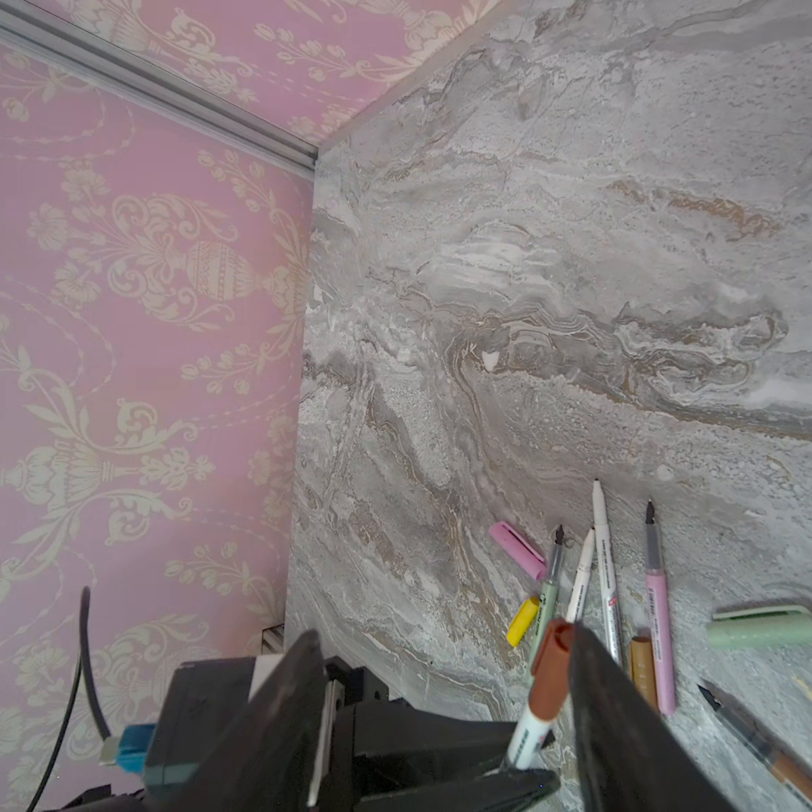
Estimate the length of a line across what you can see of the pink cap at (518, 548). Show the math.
True size ~ 5.5 cm
Opposite edges: (494, 525), (544, 573)
Size in pixels = sqrt((544 - 494)**2 + (573 - 525)**2) = 69 px
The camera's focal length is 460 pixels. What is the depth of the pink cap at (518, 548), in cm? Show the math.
Depth = focal length * true size / size in pixels = 460 * 5.5 / 69 = 36.7 cm
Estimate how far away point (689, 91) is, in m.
0.312
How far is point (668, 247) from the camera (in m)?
0.315
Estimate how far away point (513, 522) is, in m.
0.393
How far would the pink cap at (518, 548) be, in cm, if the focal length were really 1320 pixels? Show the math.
Depth = focal length * true size / size in pixels = 1320 * 5.5 / 69 = 105.2 cm
